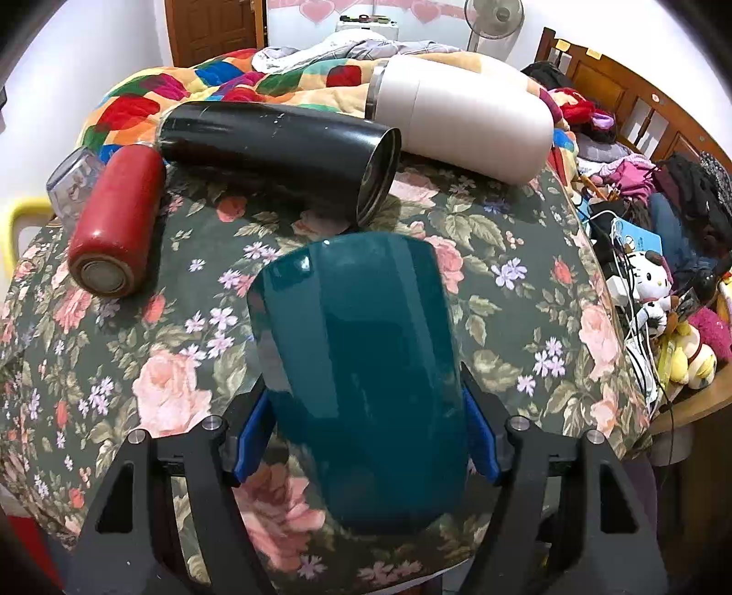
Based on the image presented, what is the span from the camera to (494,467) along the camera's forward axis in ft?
0.202

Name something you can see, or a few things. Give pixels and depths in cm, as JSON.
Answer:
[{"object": "teal cup", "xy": [361, 365], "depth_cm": 7.1}]

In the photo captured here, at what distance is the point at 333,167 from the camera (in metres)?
0.129

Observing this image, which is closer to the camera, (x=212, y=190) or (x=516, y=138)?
(x=516, y=138)

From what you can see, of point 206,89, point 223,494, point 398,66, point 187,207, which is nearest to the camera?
point 223,494

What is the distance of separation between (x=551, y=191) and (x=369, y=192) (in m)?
0.286

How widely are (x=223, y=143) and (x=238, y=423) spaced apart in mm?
162

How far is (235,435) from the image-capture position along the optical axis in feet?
0.232

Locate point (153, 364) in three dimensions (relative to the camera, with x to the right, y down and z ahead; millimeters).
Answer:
(-121, 39, 122)

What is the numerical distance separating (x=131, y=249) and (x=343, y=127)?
0.138 meters

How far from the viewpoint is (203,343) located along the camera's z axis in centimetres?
13.2

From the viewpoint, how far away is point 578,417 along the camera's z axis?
119 mm

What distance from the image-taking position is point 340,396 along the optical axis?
7.0 centimetres

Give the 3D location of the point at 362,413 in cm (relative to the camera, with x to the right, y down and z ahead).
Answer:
(-0.1, 3.1, 7.0)

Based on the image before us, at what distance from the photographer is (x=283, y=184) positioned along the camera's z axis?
5.83 inches

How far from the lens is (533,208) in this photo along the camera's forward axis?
199 millimetres

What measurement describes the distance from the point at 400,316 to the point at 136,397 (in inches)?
6.05

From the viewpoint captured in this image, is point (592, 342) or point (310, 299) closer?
point (310, 299)
